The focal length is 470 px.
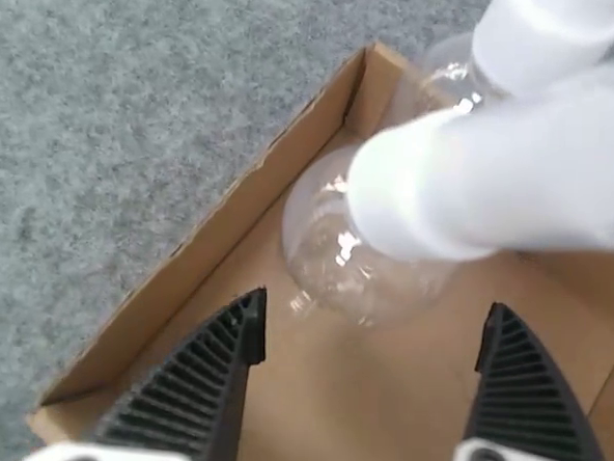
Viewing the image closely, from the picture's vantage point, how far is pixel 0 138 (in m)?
0.20

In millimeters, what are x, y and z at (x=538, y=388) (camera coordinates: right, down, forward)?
(47, 32, 93)

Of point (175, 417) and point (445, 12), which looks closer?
point (175, 417)

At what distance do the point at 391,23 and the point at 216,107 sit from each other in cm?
10.5

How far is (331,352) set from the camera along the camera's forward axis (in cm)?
20.9

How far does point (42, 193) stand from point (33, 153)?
1.9 centimetres

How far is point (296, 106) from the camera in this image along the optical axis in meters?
0.22

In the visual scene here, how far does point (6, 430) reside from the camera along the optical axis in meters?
0.18

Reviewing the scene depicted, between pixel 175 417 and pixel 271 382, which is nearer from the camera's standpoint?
pixel 175 417

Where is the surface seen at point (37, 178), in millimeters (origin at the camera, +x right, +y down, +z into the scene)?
(-113, -22, 201)

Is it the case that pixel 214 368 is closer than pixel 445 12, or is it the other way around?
pixel 214 368

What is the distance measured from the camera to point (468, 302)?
0.723 feet

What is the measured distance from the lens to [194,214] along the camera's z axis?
20.4cm

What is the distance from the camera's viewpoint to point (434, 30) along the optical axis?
0.827 ft

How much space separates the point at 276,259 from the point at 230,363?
0.375 feet

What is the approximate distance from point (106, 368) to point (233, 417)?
0.335ft

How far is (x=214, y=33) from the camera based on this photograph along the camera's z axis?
23.2 centimetres

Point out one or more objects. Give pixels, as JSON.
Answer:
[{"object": "clear bottle", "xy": [359, 253]}]
